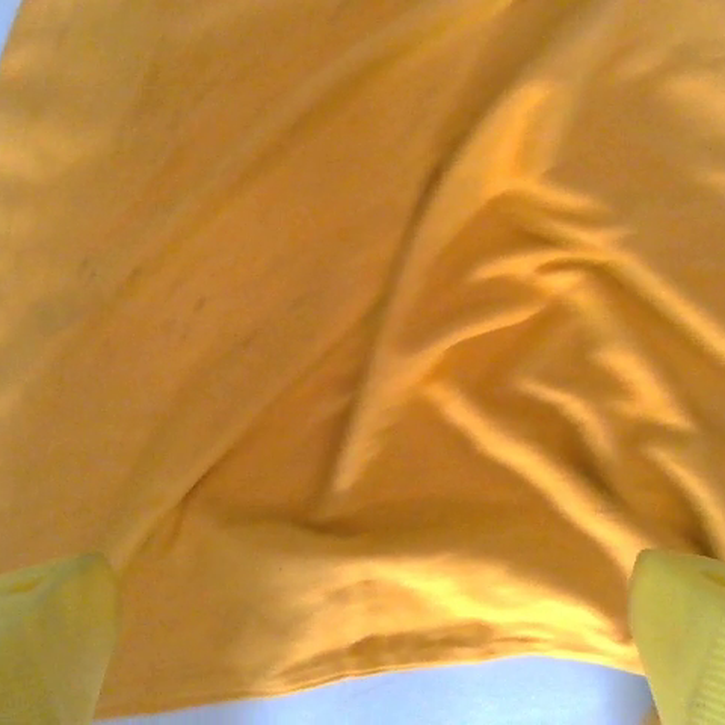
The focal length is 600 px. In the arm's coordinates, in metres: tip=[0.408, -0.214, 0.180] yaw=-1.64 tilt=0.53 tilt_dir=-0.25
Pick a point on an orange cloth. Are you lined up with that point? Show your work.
Orange cloth: pixel (369, 317)
Spot straight below the gripper: (333, 475)
Error right in the picture: about 0.015 m
Error up in the picture: about 0.063 m
Picture right, in the arm's axes = (cos(yaw), sin(yaw)) = (cos(-1.64), sin(-1.64)) = (-0.069, -0.998)
Picture up, in the arm's axes = (-sin(yaw), cos(yaw)) = (0.998, -0.069)
Move = error right * picture right + error up * picture up = 0.015 * (-0.069, -0.998) + 0.063 * (0.998, -0.069) = (0.062, -0.019) m
Target = tip + move = (0.408, -0.214) + (0.062, -0.019) = (0.470, -0.233) m
Length of the move = sqrt(0.062^2 + (-0.019)^2) = 0.065 m
Lined up (within 0.02 m)? 0.065 >= 0.02, so no
